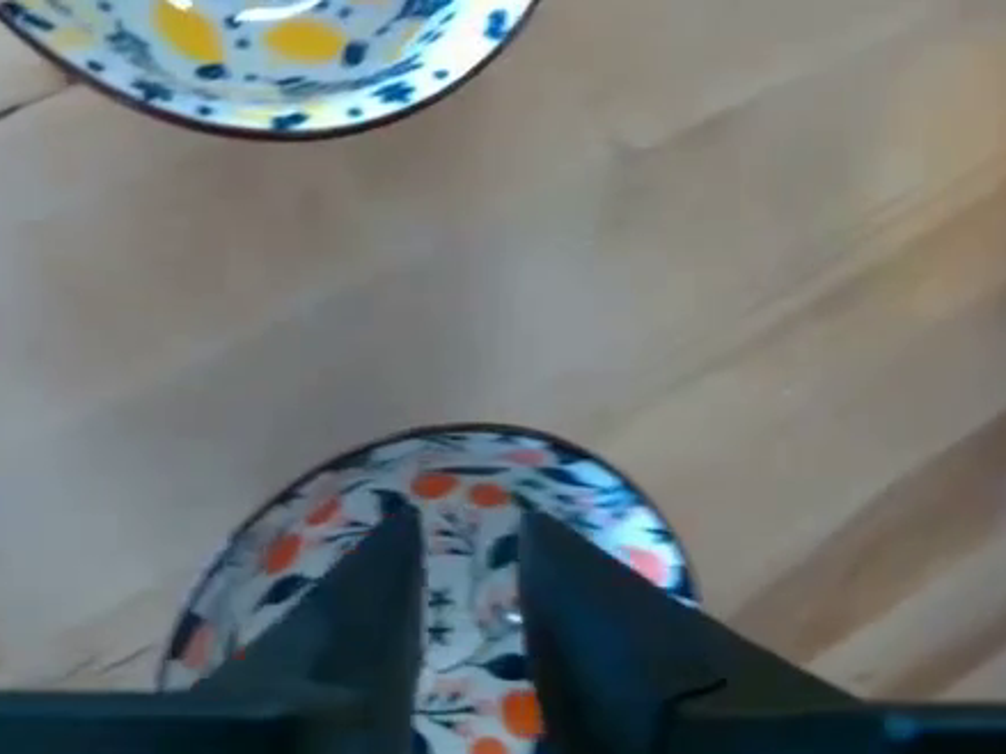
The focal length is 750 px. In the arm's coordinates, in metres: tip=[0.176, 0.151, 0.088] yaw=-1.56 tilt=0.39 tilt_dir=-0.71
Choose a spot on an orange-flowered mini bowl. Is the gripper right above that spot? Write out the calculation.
Orange-flowered mini bowl: pixel (468, 470)
Where the gripper would land: (403, 496)
Gap right in the image ≈ 0.014 m
Gap up in the image ≈ 0.005 m
Image right, in the arm's axes = (cos(yaw), sin(yaw)) = (cos(-1.56), sin(-1.56)) = (0.011, -1.000)
Image up, in the arm's axes = (-sin(yaw), cos(yaw)) = (1.000, 0.011)
Move = gap right * image right + gap up * image up = 0.014 * (0.011, -1.000) + 0.005 * (1.000, 0.011) = (0.005, -0.014) m
Target = tip + move = (0.176, 0.151) + (0.005, -0.014) = (0.181, 0.137) m
Distance to move = sqrt(0.005^2 + (-0.014)^2) = 0.015 m
Lined up (within 0.02 m)? 0.015 < 0.02, so yes
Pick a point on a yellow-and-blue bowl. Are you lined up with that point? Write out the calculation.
Yellow-and-blue bowl: pixel (289, 69)
Where the gripper would land: (403, 496)
Gap right in the image ≈ -0.019 m
Gap up in the image ≈ 0.099 m
Image right, in the arm's axes = (cos(yaw), sin(yaw)) = (cos(-1.56), sin(-1.56)) = (0.011, -1.000)
Image up, in the arm's axes = (-sin(yaw), cos(yaw)) = (1.000, 0.011)
Move = gap right * image right + gap up * image up = -0.019 * (0.011, -1.000) + 0.099 * (1.000, 0.011) = (0.099, 0.020) m
Target = tip + move = (0.176, 0.151) + (0.099, 0.020) = (0.275, 0.171) m
Distance to move = sqrt(0.099^2 + 0.020^2) = 0.101 m
Lined up (within 0.02 m)? 0.101 >= 0.02, so no
